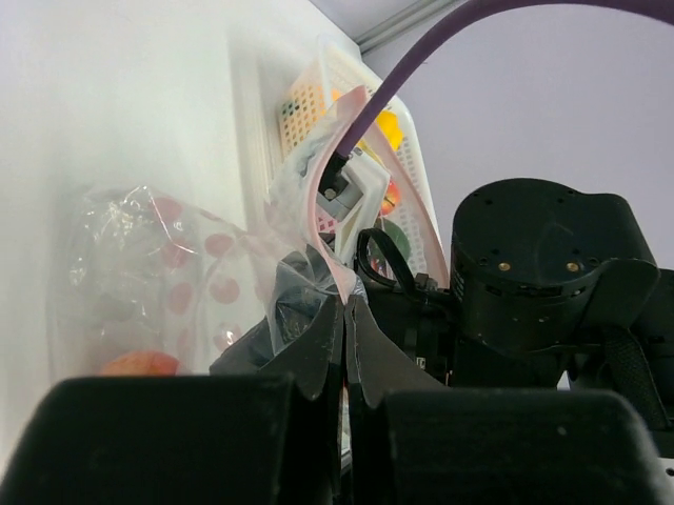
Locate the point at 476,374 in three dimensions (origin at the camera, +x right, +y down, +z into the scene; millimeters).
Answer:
(62, 56, 188)

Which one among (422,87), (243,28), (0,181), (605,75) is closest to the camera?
(0,181)

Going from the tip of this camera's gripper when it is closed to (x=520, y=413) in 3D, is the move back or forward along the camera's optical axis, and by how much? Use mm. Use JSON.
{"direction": "back", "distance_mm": 117}

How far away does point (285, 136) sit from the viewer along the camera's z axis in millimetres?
517

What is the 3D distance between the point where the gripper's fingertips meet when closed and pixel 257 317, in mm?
289

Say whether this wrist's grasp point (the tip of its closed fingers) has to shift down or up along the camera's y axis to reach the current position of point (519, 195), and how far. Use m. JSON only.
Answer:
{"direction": "up", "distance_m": 0.042}

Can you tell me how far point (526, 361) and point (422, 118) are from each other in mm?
715

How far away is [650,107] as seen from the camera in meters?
0.62

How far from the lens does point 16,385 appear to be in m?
0.24

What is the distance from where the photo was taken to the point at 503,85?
0.73 metres

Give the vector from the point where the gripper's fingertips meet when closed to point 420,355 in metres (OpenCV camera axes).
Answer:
(0.037, 0.030, 0.050)

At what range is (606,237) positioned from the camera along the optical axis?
143mm

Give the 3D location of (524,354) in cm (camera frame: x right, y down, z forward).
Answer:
(7.7, 4.3, 17.3)

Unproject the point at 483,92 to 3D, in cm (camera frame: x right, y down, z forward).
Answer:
(26.0, -29.7, 75.3)

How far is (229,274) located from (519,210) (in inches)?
12.10

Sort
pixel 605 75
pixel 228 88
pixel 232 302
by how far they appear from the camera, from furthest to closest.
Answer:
1. pixel 605 75
2. pixel 228 88
3. pixel 232 302

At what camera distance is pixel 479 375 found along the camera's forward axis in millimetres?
188

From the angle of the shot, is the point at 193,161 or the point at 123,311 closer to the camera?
the point at 123,311

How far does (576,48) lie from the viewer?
67.3 cm

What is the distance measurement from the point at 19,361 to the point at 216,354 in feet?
0.49

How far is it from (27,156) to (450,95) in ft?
2.31

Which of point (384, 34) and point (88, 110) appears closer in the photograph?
point (88, 110)

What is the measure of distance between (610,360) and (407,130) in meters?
0.55

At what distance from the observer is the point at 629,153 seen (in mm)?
628

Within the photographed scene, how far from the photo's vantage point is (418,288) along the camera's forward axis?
0.20 meters

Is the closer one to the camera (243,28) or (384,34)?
(243,28)

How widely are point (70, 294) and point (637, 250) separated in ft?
1.06
